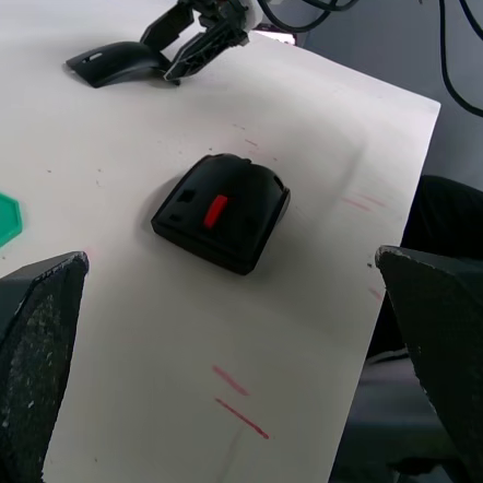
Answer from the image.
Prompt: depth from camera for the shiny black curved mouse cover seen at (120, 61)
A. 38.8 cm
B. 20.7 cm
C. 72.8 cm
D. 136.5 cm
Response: A. 38.8 cm

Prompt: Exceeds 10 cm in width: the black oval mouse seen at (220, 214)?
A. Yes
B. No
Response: B. No

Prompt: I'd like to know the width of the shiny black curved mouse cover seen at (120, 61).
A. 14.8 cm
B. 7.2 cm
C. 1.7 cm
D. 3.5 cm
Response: D. 3.5 cm

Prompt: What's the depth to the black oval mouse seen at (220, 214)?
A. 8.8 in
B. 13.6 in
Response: A. 8.8 in

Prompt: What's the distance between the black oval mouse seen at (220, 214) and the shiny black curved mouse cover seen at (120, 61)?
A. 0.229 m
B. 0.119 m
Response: A. 0.229 m

